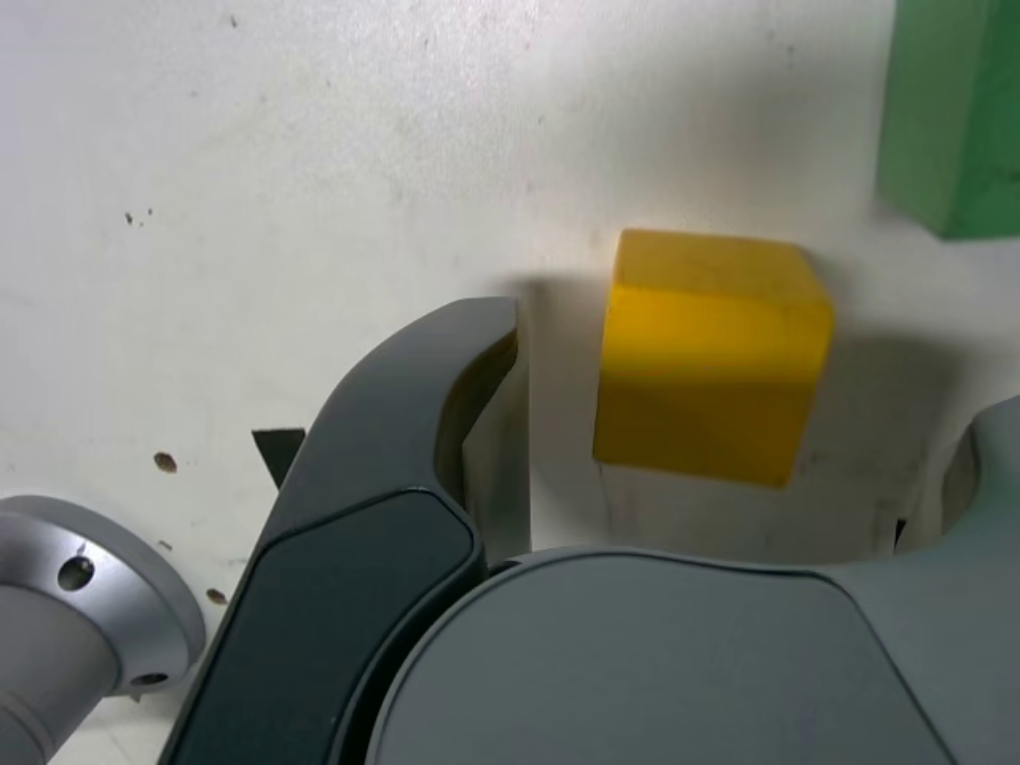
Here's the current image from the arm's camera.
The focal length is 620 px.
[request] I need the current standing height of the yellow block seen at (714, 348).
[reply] 0.042 meters
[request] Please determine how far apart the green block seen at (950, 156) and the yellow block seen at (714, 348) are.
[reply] 0.046 meters
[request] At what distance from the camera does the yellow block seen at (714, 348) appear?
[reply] 0.115 meters
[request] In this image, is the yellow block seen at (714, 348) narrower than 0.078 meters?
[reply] yes
